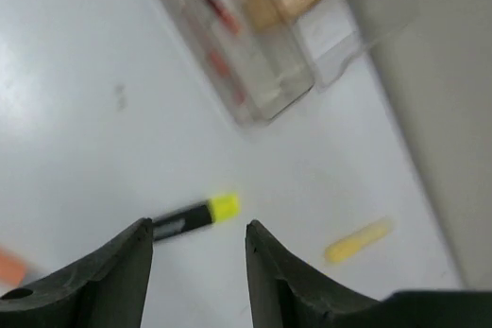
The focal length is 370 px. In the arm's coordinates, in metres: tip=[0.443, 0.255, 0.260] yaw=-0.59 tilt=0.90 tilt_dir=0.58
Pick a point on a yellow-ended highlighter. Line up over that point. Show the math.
Yellow-ended highlighter: at (190, 216)
Going straight down, the gripper lands at: (101, 183)
Offset right in the image ≈ 0.090 m
Offset up in the image ≈ -0.037 m
Image right, in the arm's axes = (cos(yaw), sin(yaw)) = (cos(-0.59), sin(-0.59)) = (0.831, -0.556)
Image up, in the arm's axes = (-sin(yaw), cos(yaw)) = (0.556, 0.831)
Move = offset right × image right + offset up × image up = 0.090 × (0.831, -0.556) + (-0.037) × (0.556, 0.831) = (0.054, -0.081) m
New position = tip + move = (0.443, 0.255) + (0.054, -0.081) = (0.497, 0.174) m
Length of the move = √(0.054² + (-0.081)²) = 0.097 m
Lined up before the move (within 0.02 m)? 0.097 ≥ 0.02, so no
